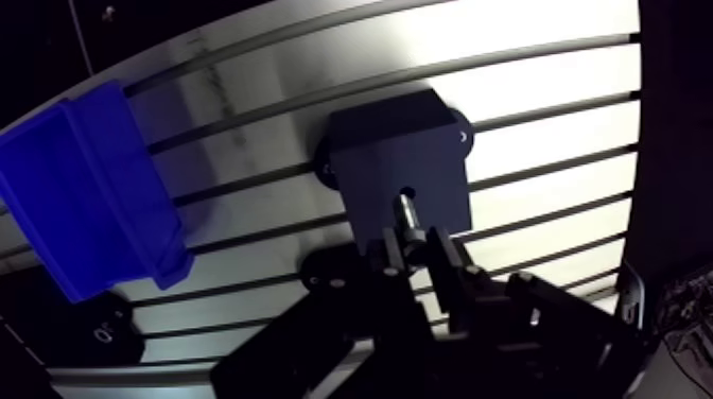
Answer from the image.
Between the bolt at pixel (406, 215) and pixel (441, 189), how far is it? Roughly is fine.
5cm.
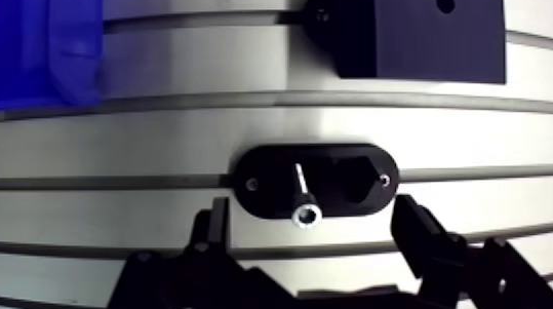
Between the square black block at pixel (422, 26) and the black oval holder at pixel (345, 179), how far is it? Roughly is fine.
10cm.
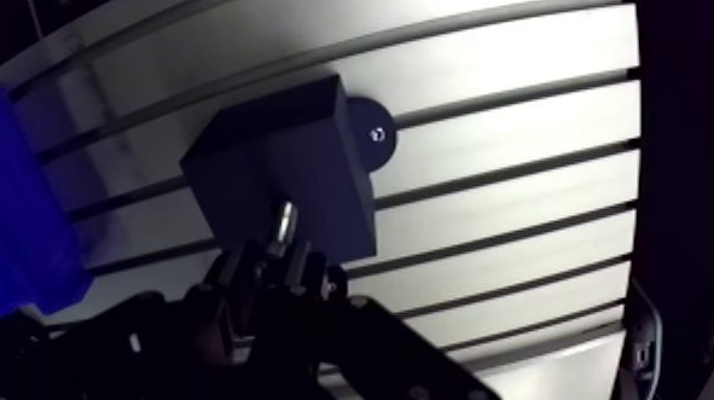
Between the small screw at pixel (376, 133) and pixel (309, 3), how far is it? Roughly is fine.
8cm.
